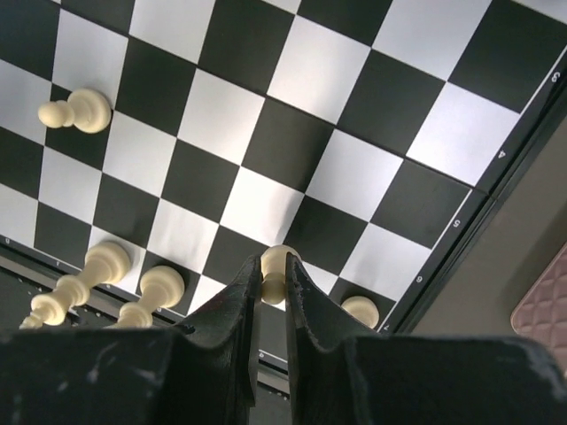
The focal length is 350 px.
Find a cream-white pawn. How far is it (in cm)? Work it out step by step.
Pixel: (85, 111)
Edges: (43, 104), (110, 114)
Size in pixels = sqrt((110 - 43)^2 + (114 - 104)^2) = 68 px
Physical size: about 3.0 cm
Distance from the camera = focal length * physical size / size in pixels = 350 * 3.0 / 68 = 15.4 cm
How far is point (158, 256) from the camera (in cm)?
20.3
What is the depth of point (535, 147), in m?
0.151
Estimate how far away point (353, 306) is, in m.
0.186
